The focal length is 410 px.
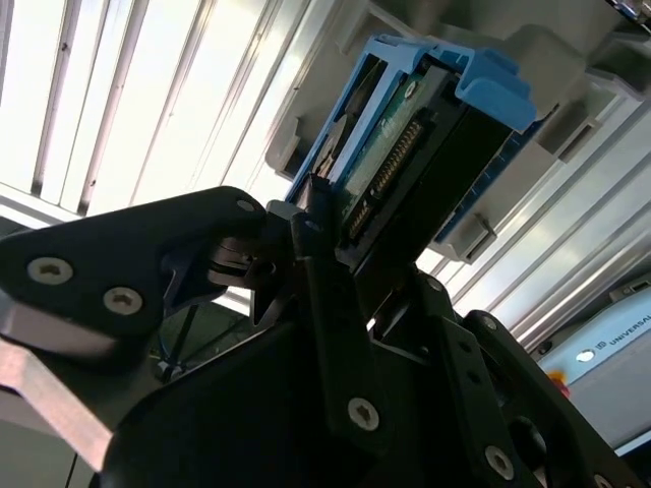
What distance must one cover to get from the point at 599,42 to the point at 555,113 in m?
0.05

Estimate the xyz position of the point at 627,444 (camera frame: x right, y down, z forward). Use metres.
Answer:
(0.382, 0.255, 0.502)

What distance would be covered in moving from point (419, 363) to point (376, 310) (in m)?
0.04

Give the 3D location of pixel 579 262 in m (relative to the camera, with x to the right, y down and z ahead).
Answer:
(0.251, 0.020, 0.392)

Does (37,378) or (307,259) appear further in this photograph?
(307,259)

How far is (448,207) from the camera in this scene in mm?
114

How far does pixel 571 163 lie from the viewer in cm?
33.6

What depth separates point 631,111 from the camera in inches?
12.28

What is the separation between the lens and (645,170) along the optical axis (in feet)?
1.11

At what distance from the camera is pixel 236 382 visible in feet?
0.22

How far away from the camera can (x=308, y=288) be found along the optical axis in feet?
0.29

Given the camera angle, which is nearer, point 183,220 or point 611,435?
point 183,220

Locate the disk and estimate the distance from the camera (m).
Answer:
(402, 154), 0.114 m

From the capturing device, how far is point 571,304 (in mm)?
421

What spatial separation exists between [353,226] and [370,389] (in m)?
0.06

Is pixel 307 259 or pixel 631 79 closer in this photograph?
pixel 307 259

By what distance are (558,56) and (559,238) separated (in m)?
0.26

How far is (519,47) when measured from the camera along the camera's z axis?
0.16 meters
